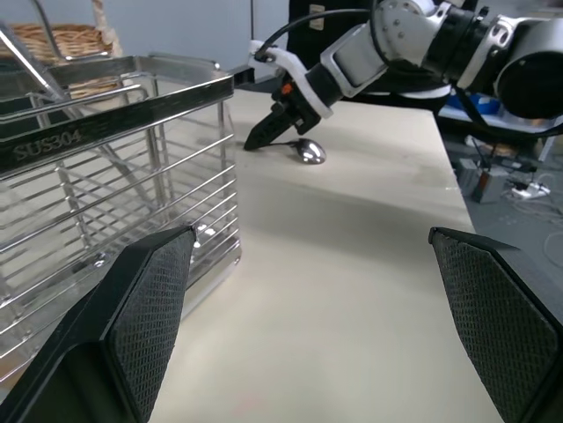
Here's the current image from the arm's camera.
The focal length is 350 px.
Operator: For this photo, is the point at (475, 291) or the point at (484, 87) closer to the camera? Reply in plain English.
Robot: The point at (475, 291) is nearer.
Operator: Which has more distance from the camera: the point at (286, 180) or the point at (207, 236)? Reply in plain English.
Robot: The point at (286, 180) lies farther out.
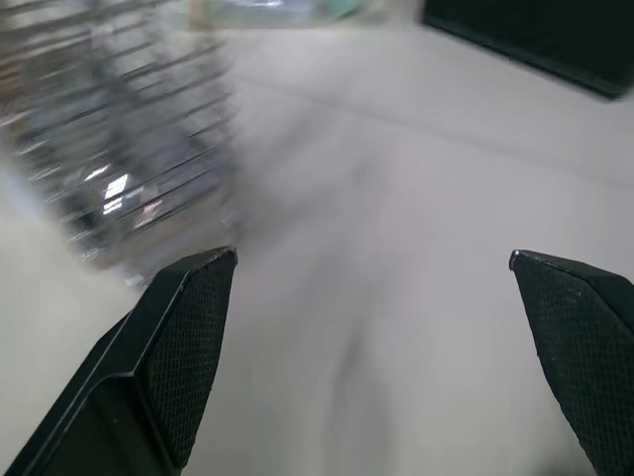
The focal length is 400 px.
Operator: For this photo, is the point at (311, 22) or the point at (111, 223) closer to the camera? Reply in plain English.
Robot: The point at (111, 223) is nearer.
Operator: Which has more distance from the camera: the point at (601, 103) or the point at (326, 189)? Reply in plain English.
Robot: The point at (601, 103) lies farther out.
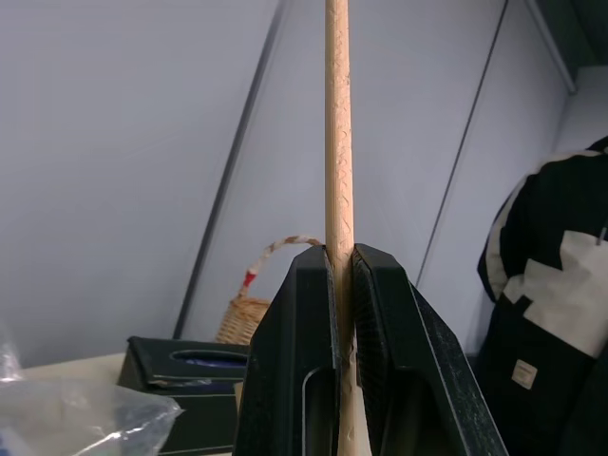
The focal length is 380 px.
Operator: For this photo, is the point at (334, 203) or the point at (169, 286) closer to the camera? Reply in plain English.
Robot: The point at (334, 203) is nearer.
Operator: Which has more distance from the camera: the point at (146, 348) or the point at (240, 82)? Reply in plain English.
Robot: The point at (240, 82) lies farther out.
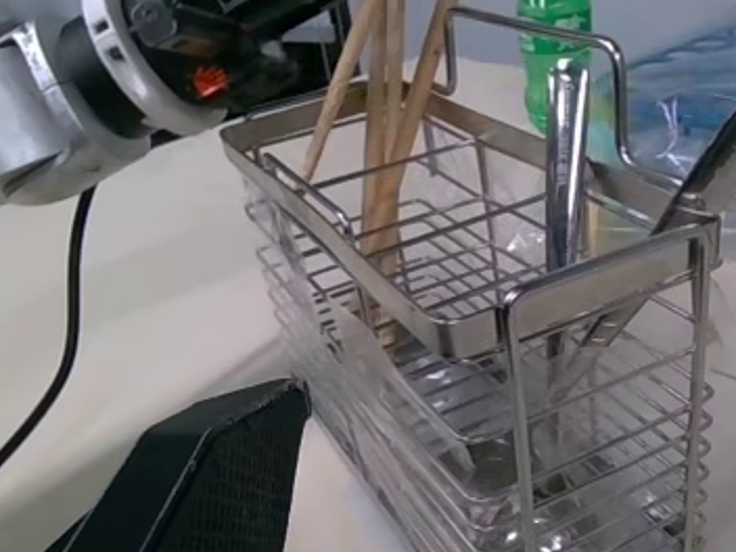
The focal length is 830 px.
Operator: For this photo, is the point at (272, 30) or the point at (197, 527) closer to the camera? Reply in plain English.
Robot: The point at (197, 527) is nearer.
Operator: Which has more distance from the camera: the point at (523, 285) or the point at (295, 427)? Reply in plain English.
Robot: The point at (523, 285) lies farther out.
